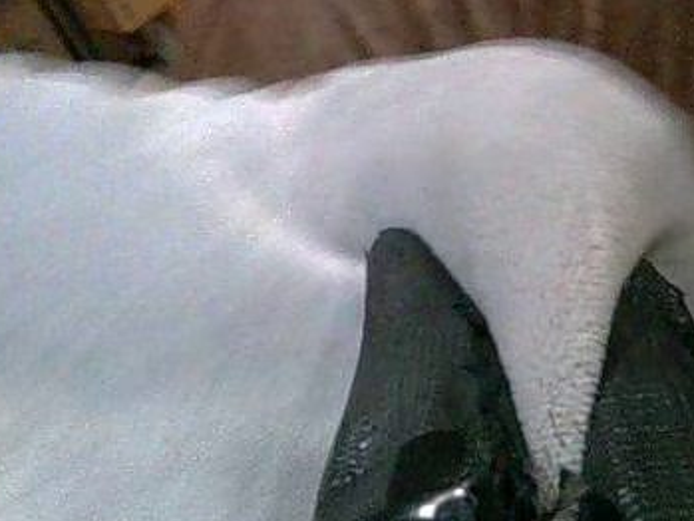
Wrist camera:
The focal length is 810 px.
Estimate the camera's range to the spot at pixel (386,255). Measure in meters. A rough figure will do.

Around 0.08 m

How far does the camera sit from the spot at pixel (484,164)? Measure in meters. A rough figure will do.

Around 0.08 m

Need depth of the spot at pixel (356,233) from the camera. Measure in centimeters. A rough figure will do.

Around 11 cm

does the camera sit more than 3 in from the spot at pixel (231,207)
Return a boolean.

True

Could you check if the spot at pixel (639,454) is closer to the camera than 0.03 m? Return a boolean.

False

